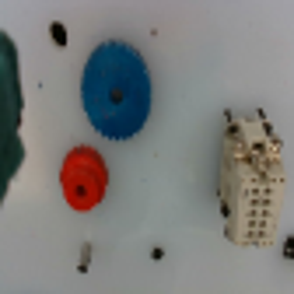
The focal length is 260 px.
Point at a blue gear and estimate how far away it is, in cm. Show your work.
Pixel: (117, 85)
Endpoints: (115, 43), (115, 138)
Span in the image = 138 − 43 = 95 px
Actual span ≈ 9.9 cm
Distance = focal length × actual span / span in the image = 260 × 9.9 / 95 = 27.1 cm
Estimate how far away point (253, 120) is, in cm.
26.4
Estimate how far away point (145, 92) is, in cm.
26.4
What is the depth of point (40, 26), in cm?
26.6
